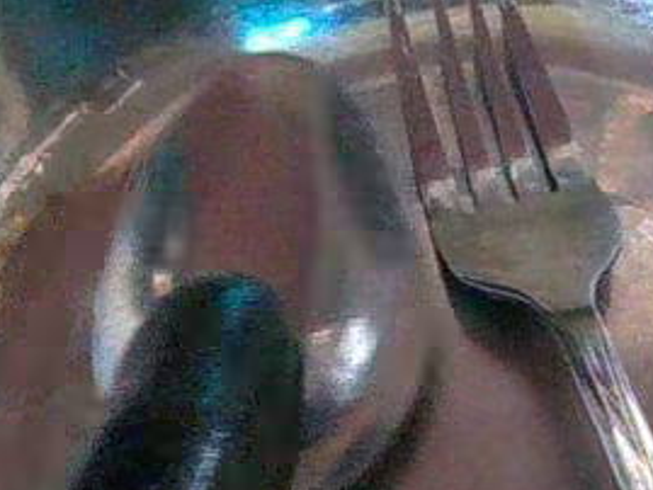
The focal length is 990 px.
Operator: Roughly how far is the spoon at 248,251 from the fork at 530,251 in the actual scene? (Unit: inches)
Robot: 1.4 in
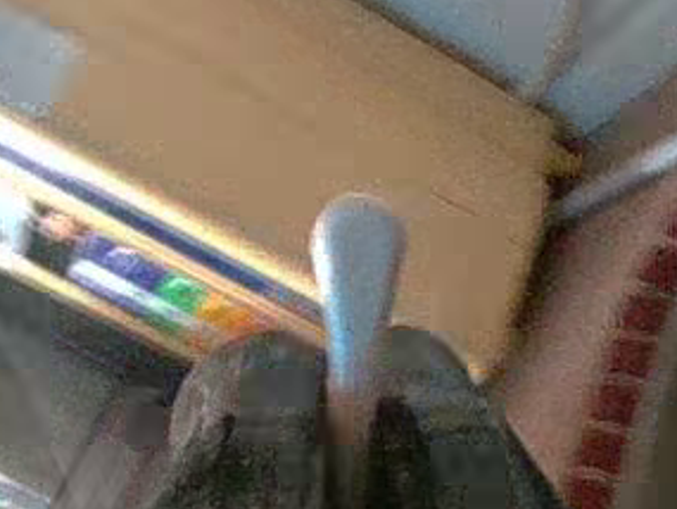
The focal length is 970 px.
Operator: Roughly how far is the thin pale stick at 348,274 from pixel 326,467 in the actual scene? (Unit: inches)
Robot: 0.9 in
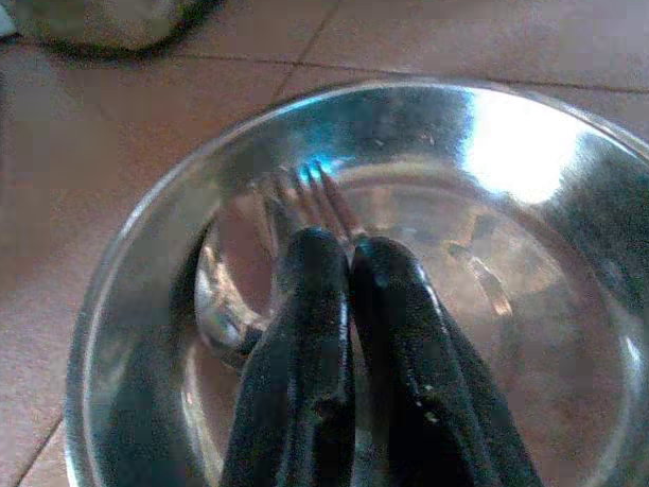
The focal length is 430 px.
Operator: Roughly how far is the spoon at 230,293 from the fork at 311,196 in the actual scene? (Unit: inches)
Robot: 1.7 in
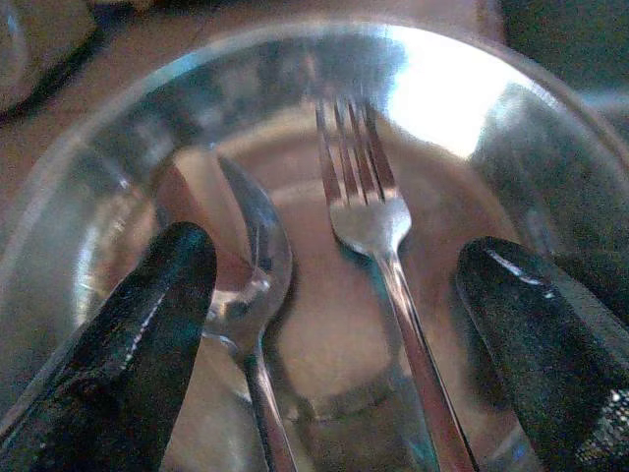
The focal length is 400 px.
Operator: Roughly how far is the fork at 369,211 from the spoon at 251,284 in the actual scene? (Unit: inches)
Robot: 1.7 in
